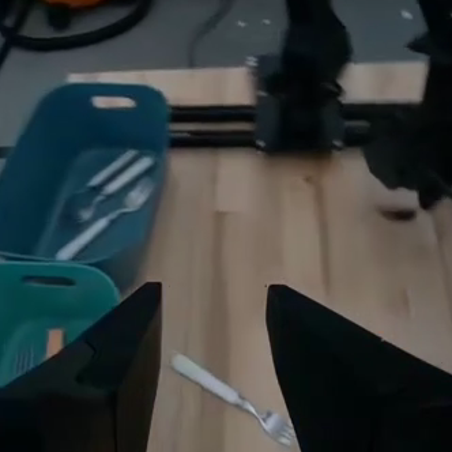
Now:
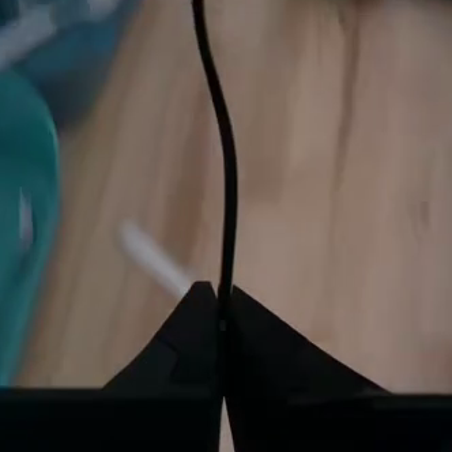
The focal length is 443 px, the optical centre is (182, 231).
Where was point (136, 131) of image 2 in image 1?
[173, 284]
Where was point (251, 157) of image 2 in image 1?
[259, 287]
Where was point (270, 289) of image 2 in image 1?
hidden
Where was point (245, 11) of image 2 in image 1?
[236, 188]
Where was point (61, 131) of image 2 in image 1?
[122, 294]
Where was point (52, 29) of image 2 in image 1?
[105, 223]
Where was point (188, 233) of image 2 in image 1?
[222, 352]
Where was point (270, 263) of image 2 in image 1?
hidden
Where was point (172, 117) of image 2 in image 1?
[196, 270]
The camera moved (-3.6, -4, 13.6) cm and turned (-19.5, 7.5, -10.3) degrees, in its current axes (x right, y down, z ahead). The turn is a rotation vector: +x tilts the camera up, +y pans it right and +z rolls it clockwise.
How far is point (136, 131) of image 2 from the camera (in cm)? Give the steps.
Same point in image 1: (173, 284)
Lens distortion: small
Without the rotation = (173, 284) rotated by (19.5, -7.5, 10.3) degrees = (118, 124)
Disparity in x = 118 − 136 = -18 px
Pixels from centre = 118 − 182 = -64 px
Depth = (focal length × move right − pixels from centre × move ahead) ÷ disparity = (443 × (-3.6) − (-64) × 13.6) ÷ (-18) = (-1594.8 − (-870.4)) ÷ (-18) = -724.4 ÷ (-18) = 40.2 cm
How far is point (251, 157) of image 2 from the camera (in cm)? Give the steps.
Same point in image 1: (259, 287)
Lens distortion: small
Without the rotation = (259, 287) rotated by (19.5, -7.5, 10.3) degrees = (203, 143)
Disparity in x = 203 − 251 = -48 px
Pixels from centre = 203 − 182 = 21 px
Depth = (focal length × move right − pixels from centre × move ahead) ÷ disparity = (443 × (-3.6) − 21 × 13.6) ÷ (-48) = (-1594.8 − 285.6) ÷ (-48) = -1880.4 ÷ (-48) = 39.2 cm
